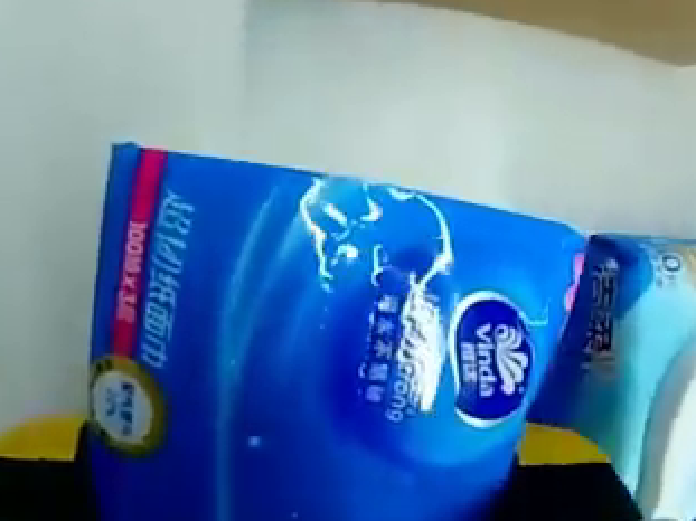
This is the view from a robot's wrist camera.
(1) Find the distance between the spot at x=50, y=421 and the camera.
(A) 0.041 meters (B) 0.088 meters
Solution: B
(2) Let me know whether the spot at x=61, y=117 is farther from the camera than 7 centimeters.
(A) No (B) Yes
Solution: B
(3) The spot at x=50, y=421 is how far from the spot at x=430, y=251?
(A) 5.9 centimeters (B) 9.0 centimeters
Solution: B
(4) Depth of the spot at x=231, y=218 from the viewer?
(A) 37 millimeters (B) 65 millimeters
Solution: B
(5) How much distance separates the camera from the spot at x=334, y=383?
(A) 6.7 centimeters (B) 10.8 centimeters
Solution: A
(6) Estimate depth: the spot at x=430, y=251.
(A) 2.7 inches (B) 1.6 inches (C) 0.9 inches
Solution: A
